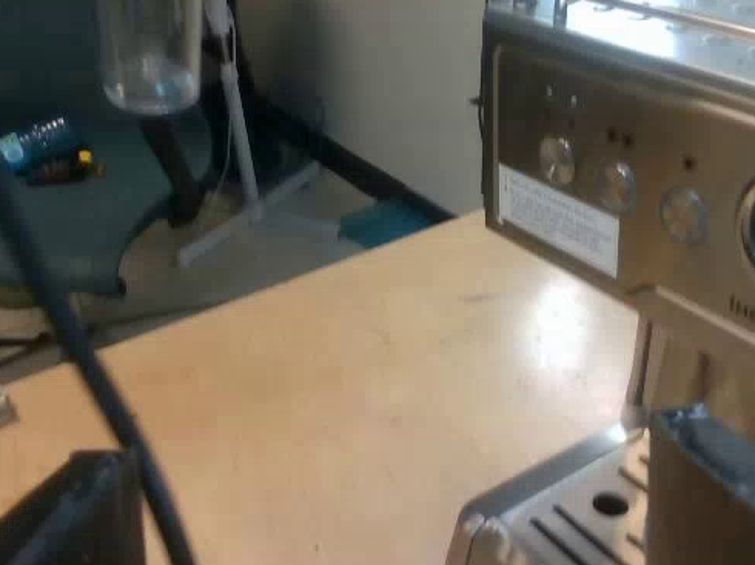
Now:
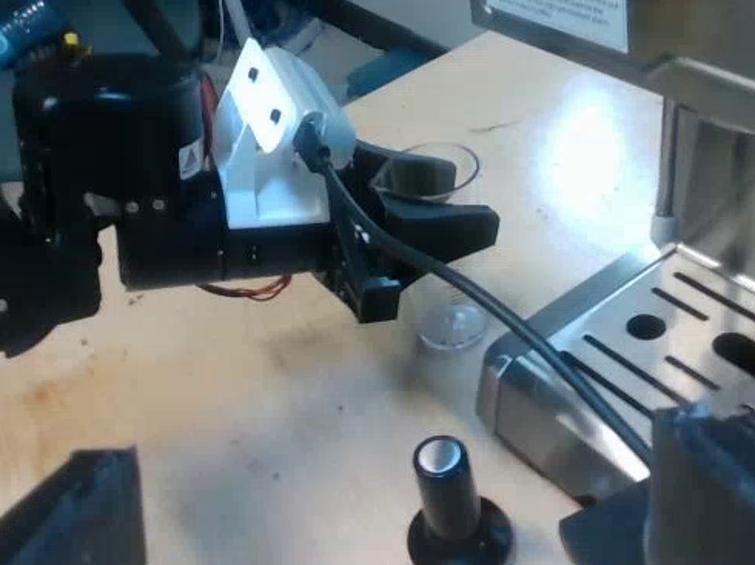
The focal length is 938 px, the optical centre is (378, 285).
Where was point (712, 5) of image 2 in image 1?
[690, 254]
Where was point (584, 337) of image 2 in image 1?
[553, 507]
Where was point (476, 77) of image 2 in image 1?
[470, 249]
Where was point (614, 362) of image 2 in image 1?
[578, 534]
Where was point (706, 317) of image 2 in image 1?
hidden
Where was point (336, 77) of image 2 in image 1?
[329, 218]
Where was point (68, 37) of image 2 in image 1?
[82, 155]
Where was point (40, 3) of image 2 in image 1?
[61, 120]
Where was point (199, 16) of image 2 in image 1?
[210, 150]
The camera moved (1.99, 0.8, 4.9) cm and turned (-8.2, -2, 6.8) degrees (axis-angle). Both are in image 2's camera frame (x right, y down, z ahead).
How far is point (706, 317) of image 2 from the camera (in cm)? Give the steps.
Match in image 1: hidden, so can't triangulate
Estimated depth ~ 45.6 cm
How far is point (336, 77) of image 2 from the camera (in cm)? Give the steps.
Match in image 1: (329, 218)
Lens distortion: small
With the camera's turn undone = (329, 218) rotated by (8.2, 2, -6.8) degrees = (345, 86)
Shift in x = 345 - 336 = 9 px, too small to triangulate
Estimated depth ~ 241.4 cm
